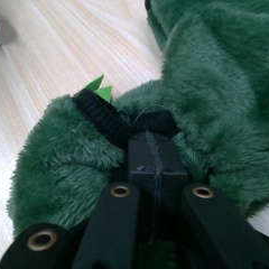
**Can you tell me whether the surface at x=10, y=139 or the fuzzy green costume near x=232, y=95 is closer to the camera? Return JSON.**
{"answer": "fuzzy green costume near x=232, y=95"}

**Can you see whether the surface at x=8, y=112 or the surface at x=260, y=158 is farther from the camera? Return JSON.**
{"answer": "surface at x=8, y=112"}

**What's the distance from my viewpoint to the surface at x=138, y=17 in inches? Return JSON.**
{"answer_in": 7.1}

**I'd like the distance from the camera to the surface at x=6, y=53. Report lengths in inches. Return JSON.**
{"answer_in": 7.2}

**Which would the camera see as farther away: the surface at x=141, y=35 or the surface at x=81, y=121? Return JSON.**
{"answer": "surface at x=141, y=35"}

